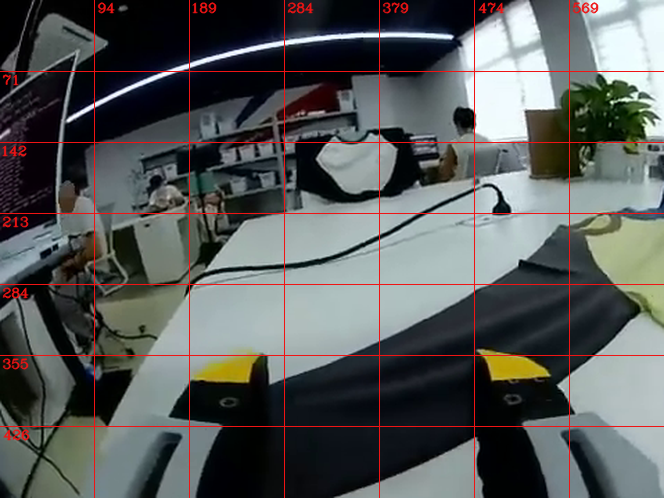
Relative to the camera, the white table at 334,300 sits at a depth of 29 cm.
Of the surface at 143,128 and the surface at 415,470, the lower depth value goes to the surface at 415,470.
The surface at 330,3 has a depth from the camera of 247 cm.
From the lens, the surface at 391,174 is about 105 cm away.
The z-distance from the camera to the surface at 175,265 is 284 cm.
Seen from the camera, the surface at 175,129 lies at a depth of 459 cm.
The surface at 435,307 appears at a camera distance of 23 cm.
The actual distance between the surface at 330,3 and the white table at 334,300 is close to 358 cm.
